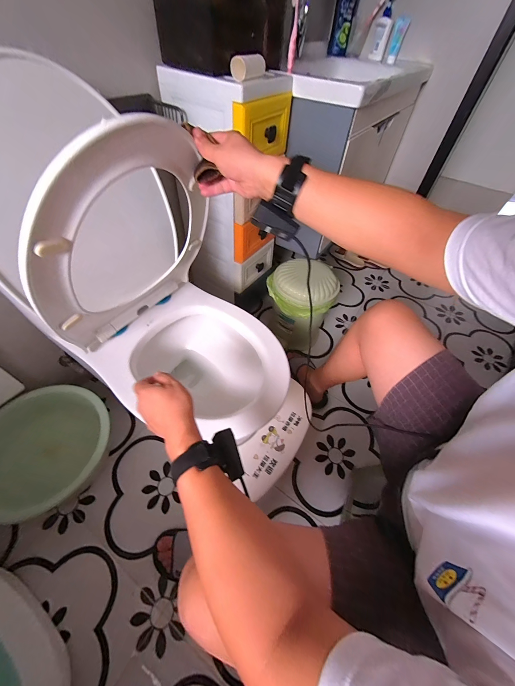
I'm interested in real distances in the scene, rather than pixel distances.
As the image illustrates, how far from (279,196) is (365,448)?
84.9 cm

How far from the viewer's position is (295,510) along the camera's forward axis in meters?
0.777

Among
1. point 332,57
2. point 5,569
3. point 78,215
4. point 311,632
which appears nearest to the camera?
point 311,632

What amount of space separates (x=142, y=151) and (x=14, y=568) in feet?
3.371

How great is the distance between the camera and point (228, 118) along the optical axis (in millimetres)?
646

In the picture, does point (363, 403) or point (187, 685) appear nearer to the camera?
point (187, 685)

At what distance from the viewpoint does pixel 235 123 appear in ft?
2.120

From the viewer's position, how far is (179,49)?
0.631 meters

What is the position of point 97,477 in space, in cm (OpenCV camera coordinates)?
(-50.7, 42.7, 80.8)

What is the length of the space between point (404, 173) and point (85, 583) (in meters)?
2.156

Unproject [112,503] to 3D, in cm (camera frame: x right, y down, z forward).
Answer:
(-44.3, 49.0, 77.5)

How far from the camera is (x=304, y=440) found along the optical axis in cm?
90.9

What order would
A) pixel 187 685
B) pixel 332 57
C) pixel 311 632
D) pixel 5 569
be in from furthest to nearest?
1. pixel 332 57
2. pixel 5 569
3. pixel 187 685
4. pixel 311 632

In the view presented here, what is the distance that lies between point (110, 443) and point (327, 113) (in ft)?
4.048

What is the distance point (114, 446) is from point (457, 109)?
1990 mm

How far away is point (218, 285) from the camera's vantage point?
1146mm

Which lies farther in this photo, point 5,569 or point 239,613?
point 5,569

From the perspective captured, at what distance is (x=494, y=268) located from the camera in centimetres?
25.7

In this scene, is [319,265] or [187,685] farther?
[319,265]

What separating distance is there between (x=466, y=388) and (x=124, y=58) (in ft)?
3.711

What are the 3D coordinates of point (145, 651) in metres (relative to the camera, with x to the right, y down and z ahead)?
(-0.263, 0.725, 0.598)

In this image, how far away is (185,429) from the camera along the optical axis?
1.119 feet

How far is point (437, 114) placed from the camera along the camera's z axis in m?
1.130
